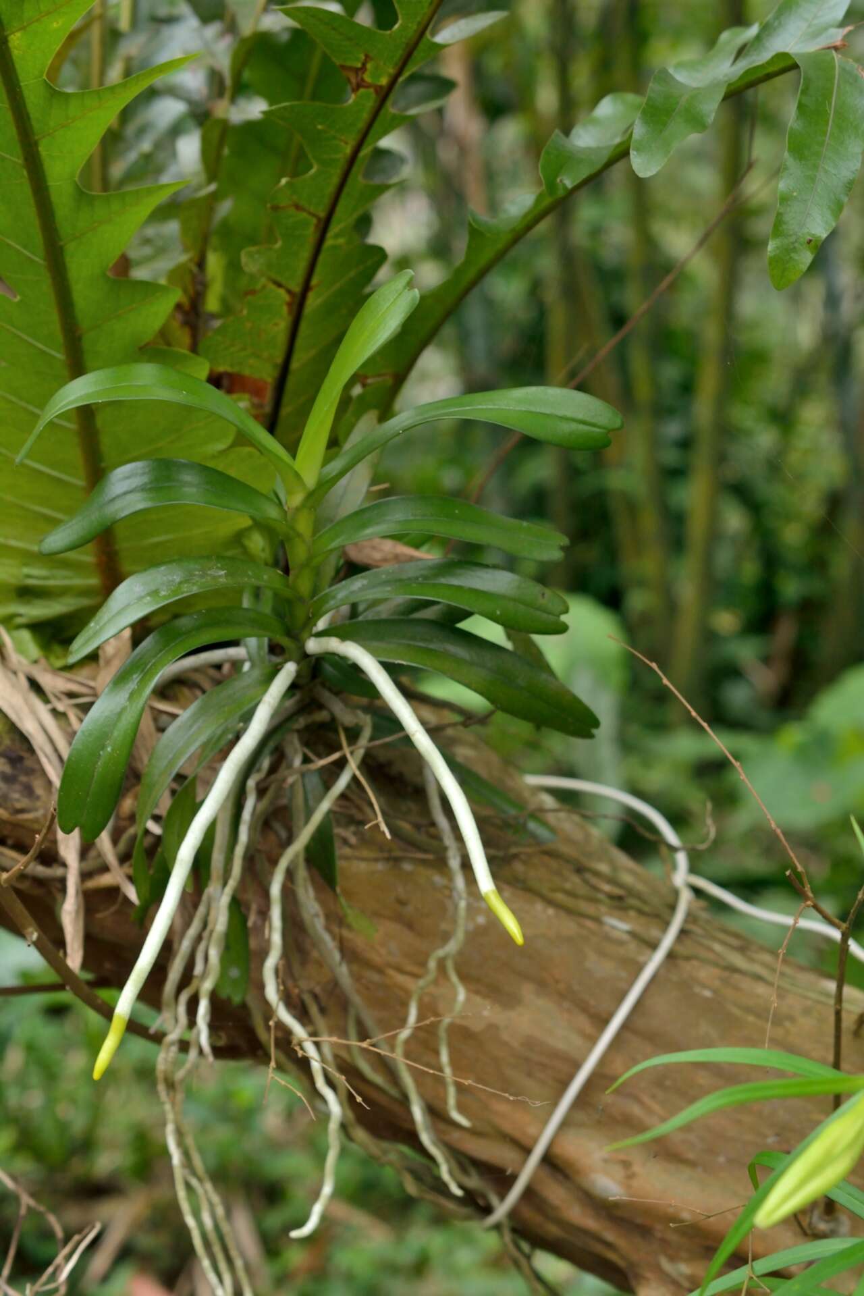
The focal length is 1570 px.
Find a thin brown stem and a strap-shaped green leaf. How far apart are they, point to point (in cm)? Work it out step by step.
Thin brown stem: pixel (624, 328), depth ≈ 59.4 cm
Strap-shaped green leaf: pixel (494, 408), depth ≈ 45.7 cm
Difference across the image ≈ 7.5 cm
Depth difference = 59.4 - 45.7 = 13.7 cm
Total distance = √(difference across the image² + depth difference²) = √(7.5² + 13.7²) = 15.6 cm
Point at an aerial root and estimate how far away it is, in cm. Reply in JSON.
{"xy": [276, 997], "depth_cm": 46.0}
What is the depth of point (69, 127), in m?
0.46
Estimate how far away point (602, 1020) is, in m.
0.53
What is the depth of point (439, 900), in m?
0.54
